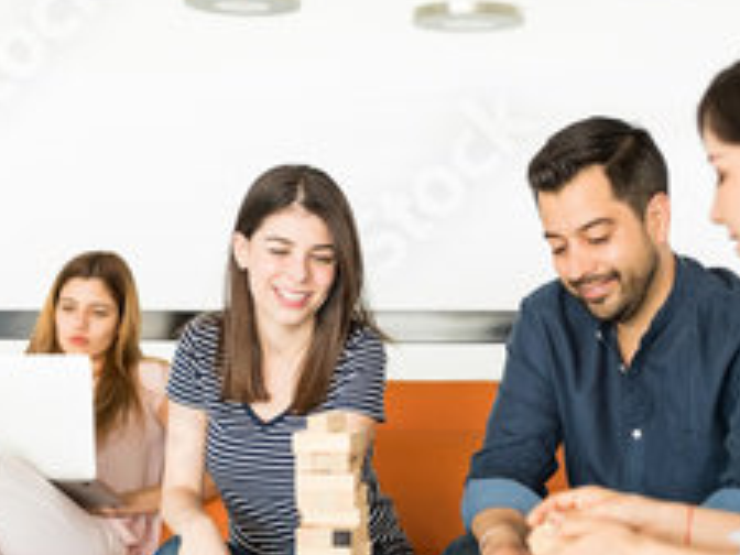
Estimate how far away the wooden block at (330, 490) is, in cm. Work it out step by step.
Opposite edges: (295, 489), (367, 487)
True size ≈ 8.6 cm
Apparent size = √((367 - 295)² + (489 - 487)²) = 72 px
Focal length ≈ 1520 px
Distance = focal length · true size / apparent size = 1520 · 8.6 / 72 = 181.6 cm
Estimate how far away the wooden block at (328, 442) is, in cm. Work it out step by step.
Opposite edges: (292, 442), (364, 441)
True size ≈ 8.7 cm
Apparent size = √((364 - 292)² + (442 - 441)²) = 72 px
Distance = focal length · true size / apparent size = 1520 · 8.7 / 72 = 183.7 cm
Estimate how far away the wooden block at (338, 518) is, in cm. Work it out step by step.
Opposite edges: (298, 521), (370, 517)
True size ≈ 8.5 cm
Apparent size = √((370 - 298)² + (521 - 517)²) = 72 px
Distance = focal length · true size / apparent size = 1520 · 8.5 / 72 = 179.4 cm
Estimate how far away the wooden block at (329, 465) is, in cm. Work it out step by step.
Opposite edges: (295, 464), (363, 464)
True size ≈ 8.2 cm
Apparent size = 363 - 295 = 68 px
Distance = focal length · true size / apparent size = 1520 · 8.2 / 68 = 183.3 cm
